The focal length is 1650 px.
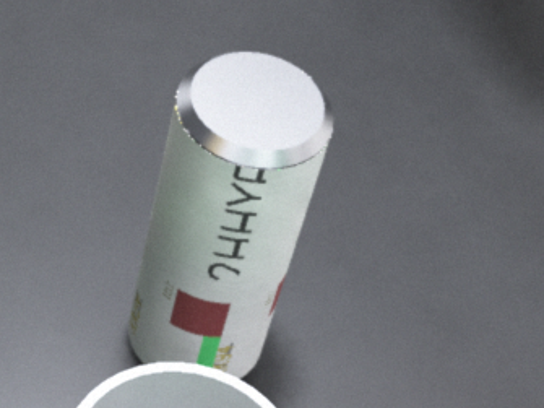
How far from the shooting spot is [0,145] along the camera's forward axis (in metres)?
0.691

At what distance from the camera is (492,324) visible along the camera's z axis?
0.679 m

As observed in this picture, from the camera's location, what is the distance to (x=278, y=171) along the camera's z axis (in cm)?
53.4

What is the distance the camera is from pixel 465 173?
0.734 metres
